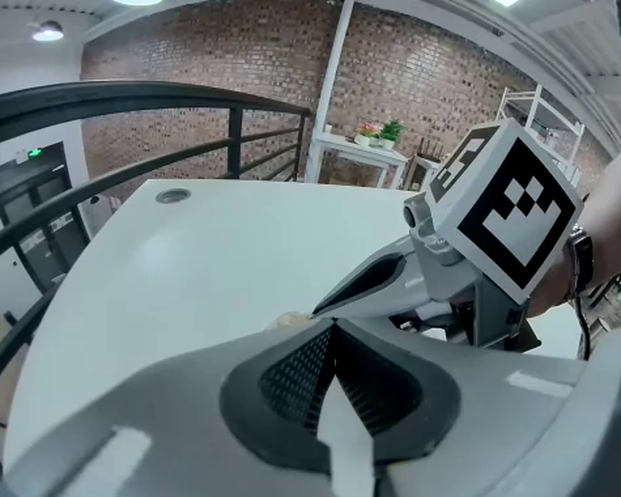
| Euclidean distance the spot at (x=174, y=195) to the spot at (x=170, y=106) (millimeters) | 378 |
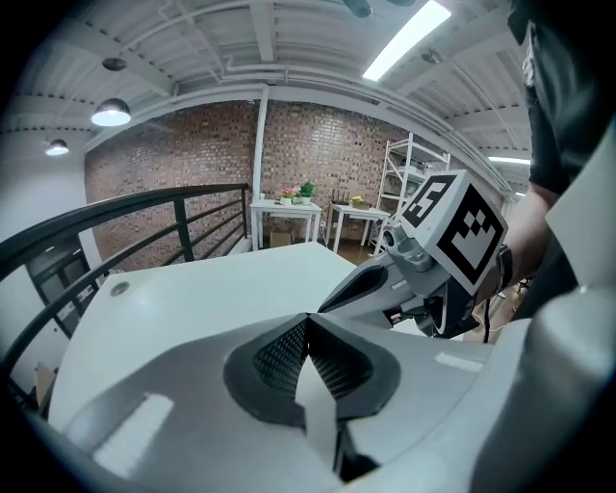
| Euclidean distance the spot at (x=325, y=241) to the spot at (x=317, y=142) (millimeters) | 1693 |
